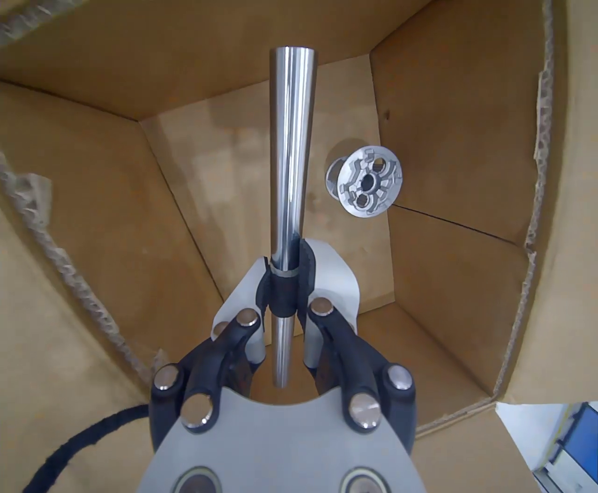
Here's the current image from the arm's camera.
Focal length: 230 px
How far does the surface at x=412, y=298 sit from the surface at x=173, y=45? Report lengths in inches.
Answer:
About 12.2 inches, straight-line.
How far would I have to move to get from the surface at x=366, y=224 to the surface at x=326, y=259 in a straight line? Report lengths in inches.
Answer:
About 7.1 inches.
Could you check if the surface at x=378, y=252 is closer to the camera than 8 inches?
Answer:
No
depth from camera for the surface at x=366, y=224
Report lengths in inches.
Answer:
10.5 inches or so.
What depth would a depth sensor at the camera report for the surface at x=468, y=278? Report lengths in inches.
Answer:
Its depth is about 7.0 inches.
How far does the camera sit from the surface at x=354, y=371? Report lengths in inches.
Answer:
2.6 inches from the camera.
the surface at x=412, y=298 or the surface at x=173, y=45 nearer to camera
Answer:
The surface at x=173, y=45 is nearer the lens.
